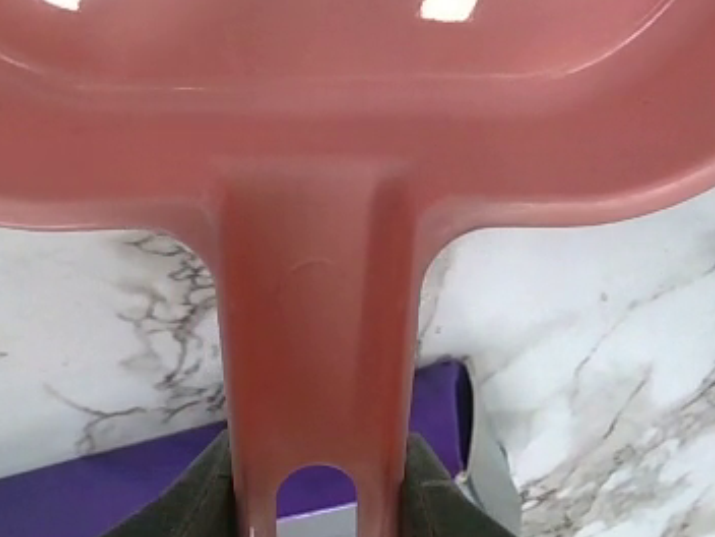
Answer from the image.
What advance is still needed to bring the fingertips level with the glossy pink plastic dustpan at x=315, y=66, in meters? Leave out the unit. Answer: 0.026
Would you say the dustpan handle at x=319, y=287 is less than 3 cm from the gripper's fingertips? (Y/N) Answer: N
